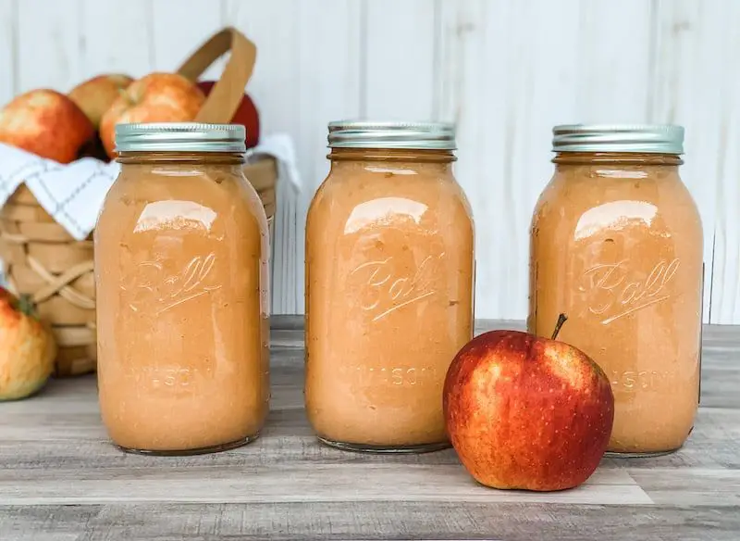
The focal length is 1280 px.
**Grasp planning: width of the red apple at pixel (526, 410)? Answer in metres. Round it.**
0.09 metres

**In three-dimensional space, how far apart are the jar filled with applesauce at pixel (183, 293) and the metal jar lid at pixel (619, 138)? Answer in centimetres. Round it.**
24 centimetres

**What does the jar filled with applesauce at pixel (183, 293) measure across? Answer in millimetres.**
89 millimetres

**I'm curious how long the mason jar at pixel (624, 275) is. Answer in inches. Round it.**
7 inches

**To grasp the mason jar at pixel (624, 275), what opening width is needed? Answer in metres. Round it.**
0.09 metres

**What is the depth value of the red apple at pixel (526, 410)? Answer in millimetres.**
623 millimetres

